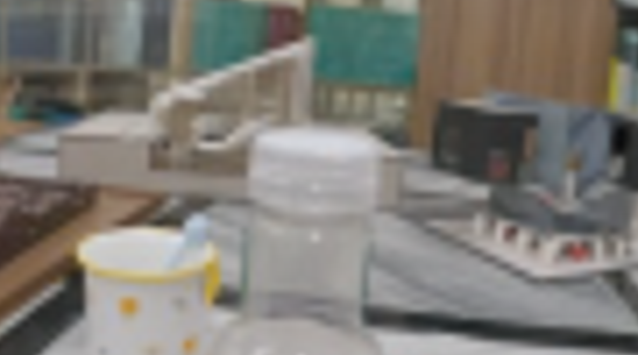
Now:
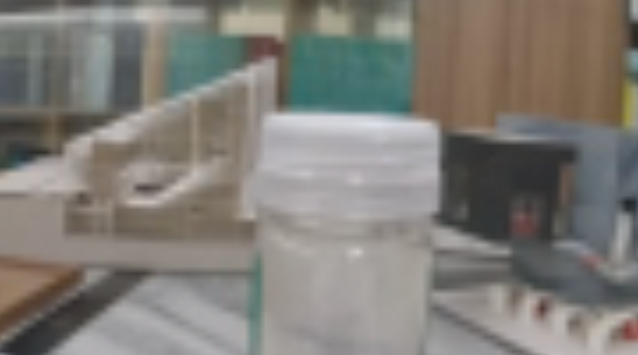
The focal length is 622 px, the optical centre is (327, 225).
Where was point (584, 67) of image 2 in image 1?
[575, 44]
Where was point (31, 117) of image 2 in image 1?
[63, 72]
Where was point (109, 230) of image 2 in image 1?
[185, 167]
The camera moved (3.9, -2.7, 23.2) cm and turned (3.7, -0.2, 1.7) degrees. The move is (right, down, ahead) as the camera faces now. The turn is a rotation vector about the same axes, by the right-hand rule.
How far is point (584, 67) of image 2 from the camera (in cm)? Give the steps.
Match in image 1: (575, 44)
Lens distortion: too large to triangulate
Estimated depth ≈ 199.7 cm
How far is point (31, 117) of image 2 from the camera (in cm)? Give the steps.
Match in image 1: (63, 72)
Lens distortion: too large to triangulate
Estimated depth ≈ 230.3 cm
